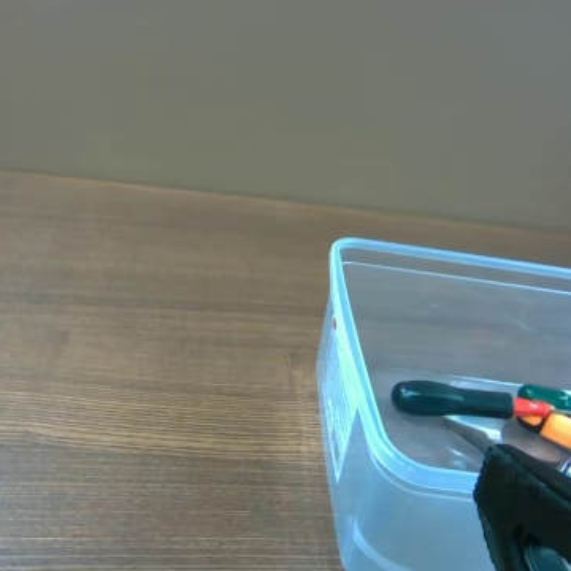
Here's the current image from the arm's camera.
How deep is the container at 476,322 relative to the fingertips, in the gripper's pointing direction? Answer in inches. 9.4 in
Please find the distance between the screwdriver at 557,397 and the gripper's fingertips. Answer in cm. 33.6 cm
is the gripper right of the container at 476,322 no
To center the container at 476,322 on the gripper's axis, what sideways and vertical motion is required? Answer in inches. 6.5 in right, 4.2 in down
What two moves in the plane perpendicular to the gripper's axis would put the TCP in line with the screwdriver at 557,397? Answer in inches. 8.6 in right, 5.8 in down
